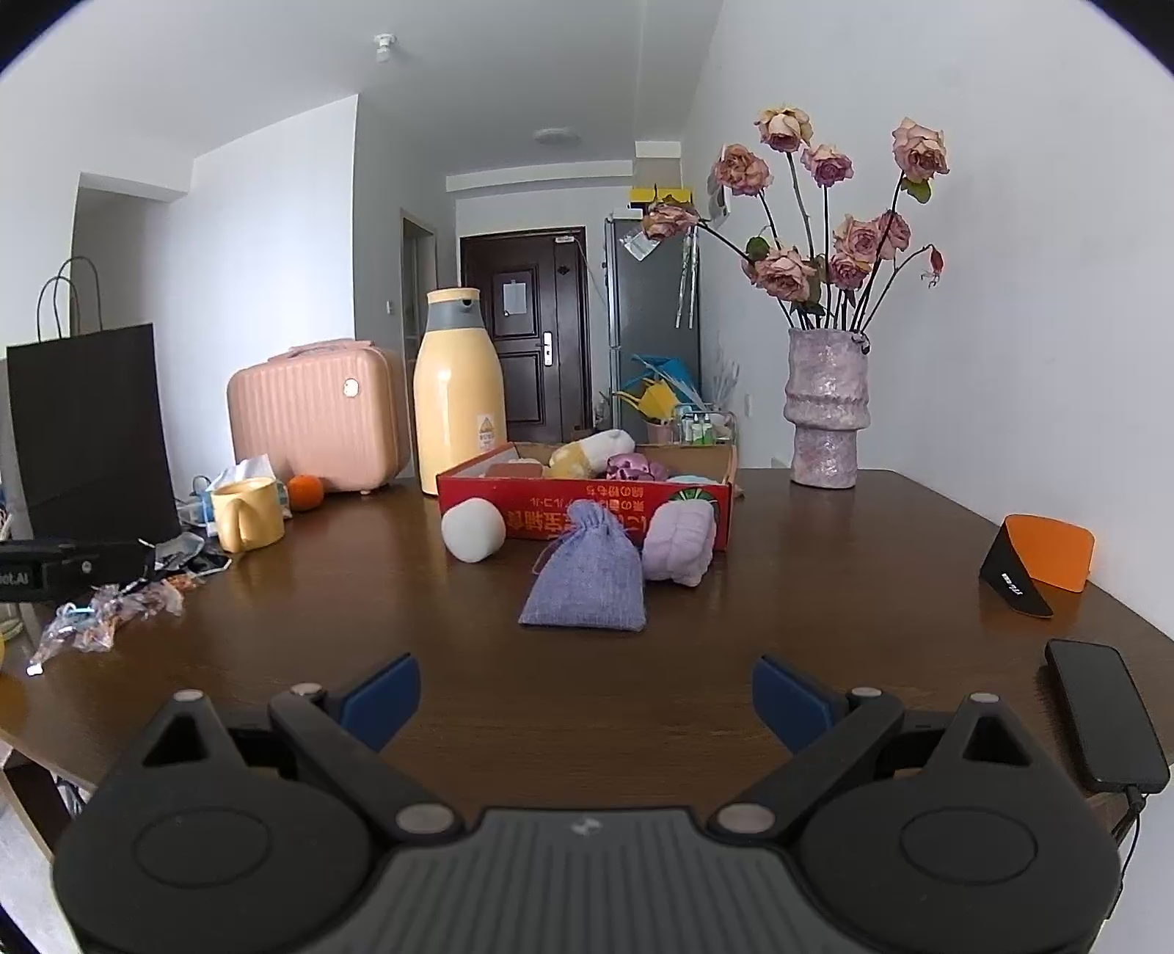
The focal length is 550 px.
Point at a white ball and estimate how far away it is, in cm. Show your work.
Location: (474, 530)
Opposite edges: (444, 545), (502, 516)
Apparent span = sqrt((502 - 444)^2 + (545 - 516)^2) = 65 px
Real span: about 6.6 cm
Distance = focal length * real span / apparent span = 550 * 6.6 / 65 = 55.8 cm
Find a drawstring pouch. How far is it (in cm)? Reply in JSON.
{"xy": [588, 569], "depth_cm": 42.6}
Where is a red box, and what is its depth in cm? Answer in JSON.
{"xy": [524, 516], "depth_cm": 59.4}
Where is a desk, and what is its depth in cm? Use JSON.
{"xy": [844, 588], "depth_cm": 45.3}
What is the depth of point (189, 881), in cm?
3.8
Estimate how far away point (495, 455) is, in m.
0.75
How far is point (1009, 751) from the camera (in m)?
0.07
